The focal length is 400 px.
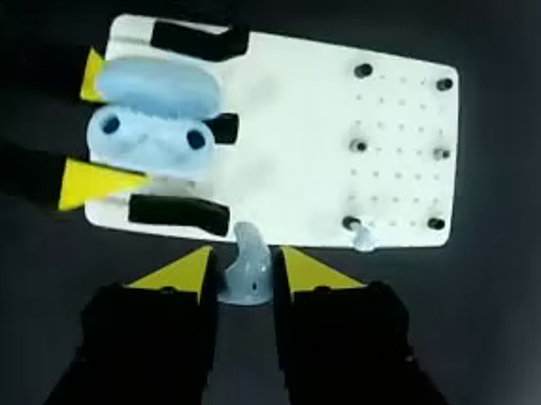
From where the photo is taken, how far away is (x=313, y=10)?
0.965 feet

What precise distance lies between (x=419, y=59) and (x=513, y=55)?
125 mm

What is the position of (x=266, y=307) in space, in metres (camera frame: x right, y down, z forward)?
(-0.003, 0.085, 0.311)

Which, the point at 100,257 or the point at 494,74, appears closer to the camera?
the point at 100,257

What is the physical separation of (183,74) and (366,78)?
0.205 meters

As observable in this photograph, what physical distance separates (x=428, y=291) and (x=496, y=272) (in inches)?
3.29

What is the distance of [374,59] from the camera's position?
30.3 centimetres

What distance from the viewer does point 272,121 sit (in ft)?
0.958

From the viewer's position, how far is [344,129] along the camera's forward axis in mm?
303

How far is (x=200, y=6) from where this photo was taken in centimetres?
27.7

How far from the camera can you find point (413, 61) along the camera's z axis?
1.017 ft

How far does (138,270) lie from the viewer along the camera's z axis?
289 millimetres

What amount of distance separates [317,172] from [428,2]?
0.191 meters

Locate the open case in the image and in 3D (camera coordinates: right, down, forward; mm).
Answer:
[149, 132], at (-46, -25, 145)

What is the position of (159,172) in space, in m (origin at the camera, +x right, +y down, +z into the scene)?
(-0.042, -0.011, 0.148)

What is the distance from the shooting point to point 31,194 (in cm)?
14.1

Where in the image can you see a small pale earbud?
[247, 279]

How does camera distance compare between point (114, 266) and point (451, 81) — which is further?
point (451, 81)

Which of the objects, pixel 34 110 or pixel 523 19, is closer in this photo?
pixel 34 110
